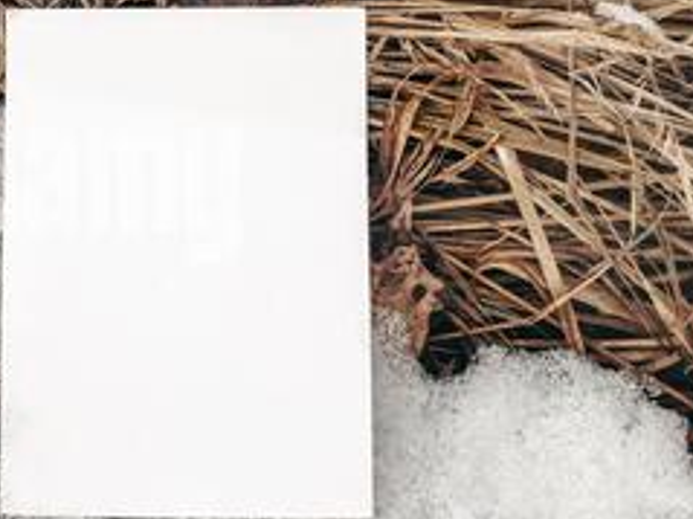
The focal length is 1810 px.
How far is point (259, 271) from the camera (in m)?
0.666
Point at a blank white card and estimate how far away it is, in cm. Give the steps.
Pixel: (187, 265)
Edge pixels: (187, 10), (187, 514)
Size in the image = 514 - 10 = 504 px
Actual size: about 18.6 cm
Depth = focal length * actual size / size in the image = 1810 * 18.6 / 504 = 66.8 cm
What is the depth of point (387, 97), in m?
0.670
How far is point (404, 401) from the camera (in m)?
0.664
